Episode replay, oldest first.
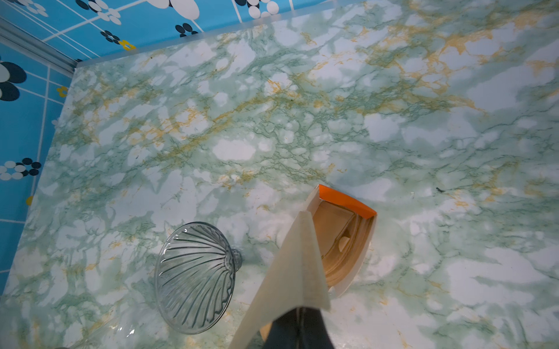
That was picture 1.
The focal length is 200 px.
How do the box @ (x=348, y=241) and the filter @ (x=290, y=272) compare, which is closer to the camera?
the filter
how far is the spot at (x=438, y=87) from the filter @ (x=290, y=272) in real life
About 310 millimetres.
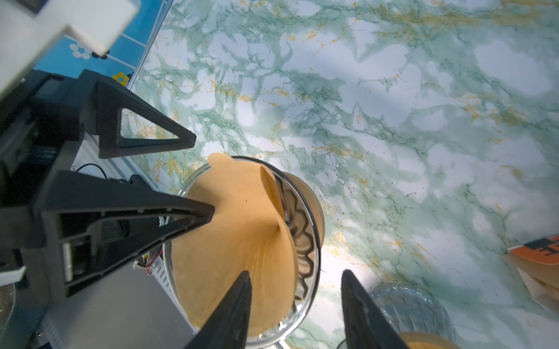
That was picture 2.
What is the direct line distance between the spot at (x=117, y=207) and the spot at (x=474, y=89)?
I'd say 354 millimetres.
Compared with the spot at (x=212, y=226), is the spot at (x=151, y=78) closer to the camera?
No.
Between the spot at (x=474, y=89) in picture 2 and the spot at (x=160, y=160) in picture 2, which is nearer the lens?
The spot at (x=474, y=89) in picture 2, it seems.
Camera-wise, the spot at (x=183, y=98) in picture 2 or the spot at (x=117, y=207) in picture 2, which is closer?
That would be the spot at (x=117, y=207) in picture 2.
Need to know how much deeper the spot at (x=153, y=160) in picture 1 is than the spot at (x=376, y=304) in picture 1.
It's 154 millimetres deeper.
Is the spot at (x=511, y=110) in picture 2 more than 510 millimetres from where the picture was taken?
No.
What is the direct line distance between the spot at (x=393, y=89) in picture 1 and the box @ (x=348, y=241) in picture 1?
Just about 225 millimetres.
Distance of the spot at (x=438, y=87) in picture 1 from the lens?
271 millimetres from the camera.
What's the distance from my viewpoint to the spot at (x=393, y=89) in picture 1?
It's roughly 288 millimetres from the lens.
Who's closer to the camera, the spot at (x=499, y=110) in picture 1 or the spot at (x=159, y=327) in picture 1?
The spot at (x=499, y=110) in picture 1 is closest.
